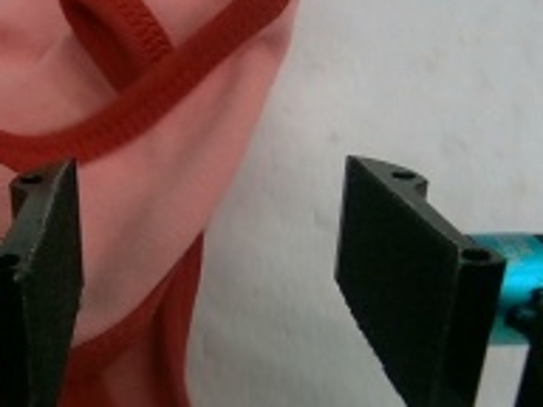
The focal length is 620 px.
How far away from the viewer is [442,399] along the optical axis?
8.2 centimetres

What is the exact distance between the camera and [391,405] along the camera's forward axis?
12.7 centimetres

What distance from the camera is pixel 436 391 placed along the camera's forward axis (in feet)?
0.268

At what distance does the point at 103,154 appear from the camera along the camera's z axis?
13.0cm

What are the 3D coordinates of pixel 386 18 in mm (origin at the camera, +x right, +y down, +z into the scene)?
(28, -47, 165)

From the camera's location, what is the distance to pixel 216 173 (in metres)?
0.130

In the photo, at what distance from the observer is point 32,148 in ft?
0.429

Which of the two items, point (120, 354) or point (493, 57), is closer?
point (120, 354)

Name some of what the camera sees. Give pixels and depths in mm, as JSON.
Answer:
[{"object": "shoulder strap", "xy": [120, 21], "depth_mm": 137}]

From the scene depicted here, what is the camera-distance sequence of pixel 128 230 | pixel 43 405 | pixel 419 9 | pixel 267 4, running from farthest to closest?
pixel 419 9 > pixel 267 4 > pixel 128 230 > pixel 43 405

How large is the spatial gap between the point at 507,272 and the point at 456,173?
68 millimetres

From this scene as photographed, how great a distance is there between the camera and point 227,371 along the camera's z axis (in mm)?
126

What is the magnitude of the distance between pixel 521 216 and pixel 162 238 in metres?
0.080

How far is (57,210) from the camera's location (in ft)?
0.282

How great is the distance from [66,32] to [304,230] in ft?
0.261

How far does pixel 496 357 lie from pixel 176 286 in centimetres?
6.0

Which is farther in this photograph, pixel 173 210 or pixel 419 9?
pixel 419 9

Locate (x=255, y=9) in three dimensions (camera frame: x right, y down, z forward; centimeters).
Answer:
(-0.4, -4.4, 14.2)
